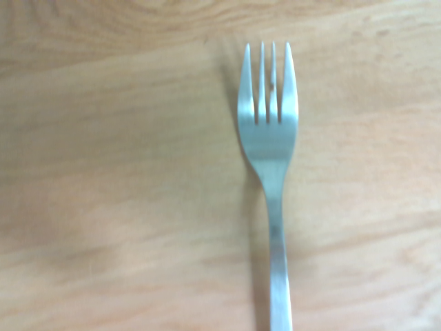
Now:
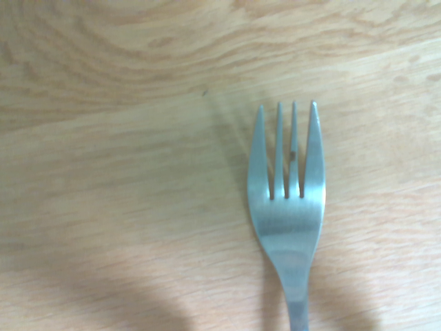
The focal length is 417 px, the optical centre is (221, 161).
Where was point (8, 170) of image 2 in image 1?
[52, 98]
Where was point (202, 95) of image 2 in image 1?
[204, 44]
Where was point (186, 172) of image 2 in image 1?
[190, 103]
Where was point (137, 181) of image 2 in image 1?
[152, 109]
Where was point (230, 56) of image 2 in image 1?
[226, 14]
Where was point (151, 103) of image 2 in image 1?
[164, 49]
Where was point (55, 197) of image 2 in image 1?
[88, 120]
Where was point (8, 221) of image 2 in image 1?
[51, 138]
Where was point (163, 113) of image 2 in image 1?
[173, 57]
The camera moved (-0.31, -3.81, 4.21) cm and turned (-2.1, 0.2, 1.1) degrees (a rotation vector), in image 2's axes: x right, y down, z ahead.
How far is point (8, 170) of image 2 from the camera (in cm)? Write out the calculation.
In image 1: (52, 98)
Lens distortion: small
With the camera's turn undone = (52, 98) rotated by (2.1, -0.2, -1.1) degrees = (48, 85)
Shift in y = 85 - 170 = -85 px
Pixels from centre = 85 - 161 = -76 px
Depth = (focal length · move down - pixels from centre · move ahead) / shift = (417 · (-3.81) - (-76) · 4.21) / (-85) = (-1588.77 - (-319.96)) / (-85) = -1268.81 / (-85) = 14.9 cm
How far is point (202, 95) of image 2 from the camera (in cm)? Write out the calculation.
In image 1: (204, 44)
Lens distortion: small
With the camera's turn undone = (204, 44) rotated by (2.1, -0.2, -1.1) degrees = (200, 28)
Shift in y = 28 - 95 = -67 px
Pixels from centre = 28 - 161 = -133 px
Depth = (focal length · move down - pixels from centre · move ahead) / shift = (417 · (-3.81) - (-133) · 4.21) / (-67) = (-1588.77 - (-559.93)) / (-67) = -1028.84 / (-67) = 15.4 cm
